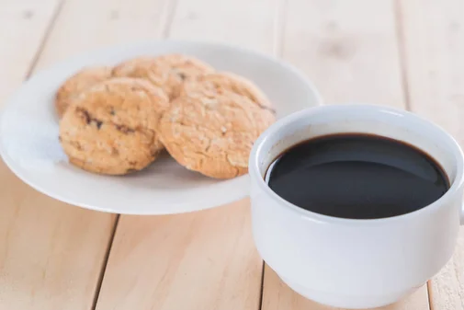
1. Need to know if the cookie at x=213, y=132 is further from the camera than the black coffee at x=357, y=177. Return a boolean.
True
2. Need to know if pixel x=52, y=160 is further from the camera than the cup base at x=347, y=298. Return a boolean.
True
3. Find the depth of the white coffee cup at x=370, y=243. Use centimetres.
37.4 cm.
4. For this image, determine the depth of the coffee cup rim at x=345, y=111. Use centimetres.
42.6 cm.
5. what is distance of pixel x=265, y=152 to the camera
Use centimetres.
40.9 cm.
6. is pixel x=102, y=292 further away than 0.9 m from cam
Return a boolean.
False
